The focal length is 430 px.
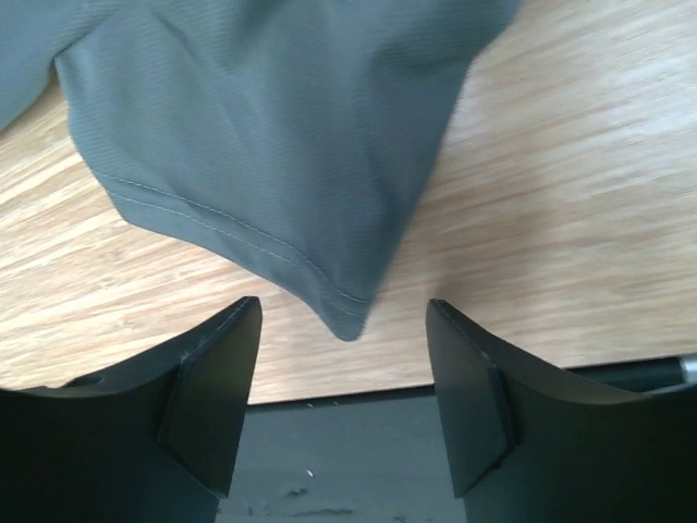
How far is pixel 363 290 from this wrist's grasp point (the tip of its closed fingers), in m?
0.012

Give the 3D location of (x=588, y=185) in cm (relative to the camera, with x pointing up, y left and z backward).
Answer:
(2.2, -6.9, -12.2)

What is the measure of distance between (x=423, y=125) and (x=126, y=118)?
11.4 centimetres

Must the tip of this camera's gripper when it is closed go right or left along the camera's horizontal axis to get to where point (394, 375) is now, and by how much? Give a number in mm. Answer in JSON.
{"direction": "right", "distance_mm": 20}

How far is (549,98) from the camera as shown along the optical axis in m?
0.118

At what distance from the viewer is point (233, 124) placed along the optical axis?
151 millimetres

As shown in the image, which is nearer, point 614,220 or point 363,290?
point 614,220

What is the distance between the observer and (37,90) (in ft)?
0.568

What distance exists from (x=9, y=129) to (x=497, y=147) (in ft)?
0.679

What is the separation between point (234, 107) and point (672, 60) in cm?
12.8

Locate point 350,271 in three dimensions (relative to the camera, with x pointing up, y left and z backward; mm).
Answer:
(-4, 0, -152)

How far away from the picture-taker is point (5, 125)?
0.186m

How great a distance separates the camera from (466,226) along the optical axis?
0.138 m

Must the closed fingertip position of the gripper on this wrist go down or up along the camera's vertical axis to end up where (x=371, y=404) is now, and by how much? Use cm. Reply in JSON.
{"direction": "down", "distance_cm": 4.1}

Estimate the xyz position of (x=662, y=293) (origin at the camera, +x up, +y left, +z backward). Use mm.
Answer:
(-10, -93, -126)

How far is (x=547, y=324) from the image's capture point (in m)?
0.140

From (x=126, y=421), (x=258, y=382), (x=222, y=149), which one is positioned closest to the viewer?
(x=126, y=421)

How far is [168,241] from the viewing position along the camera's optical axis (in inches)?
7.14

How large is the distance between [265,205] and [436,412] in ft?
0.338

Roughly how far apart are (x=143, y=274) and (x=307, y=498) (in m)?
0.134

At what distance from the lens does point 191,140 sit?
0.158 meters

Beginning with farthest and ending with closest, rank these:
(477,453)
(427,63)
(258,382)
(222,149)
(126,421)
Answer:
(258,382) > (222,149) > (427,63) > (477,453) > (126,421)

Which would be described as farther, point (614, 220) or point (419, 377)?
point (419, 377)

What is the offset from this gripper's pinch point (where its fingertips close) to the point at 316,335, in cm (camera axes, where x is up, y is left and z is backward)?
(-1.2, 1.1, -2.4)

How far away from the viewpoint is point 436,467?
0.176m

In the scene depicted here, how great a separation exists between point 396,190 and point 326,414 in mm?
105

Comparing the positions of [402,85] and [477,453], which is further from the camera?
[402,85]
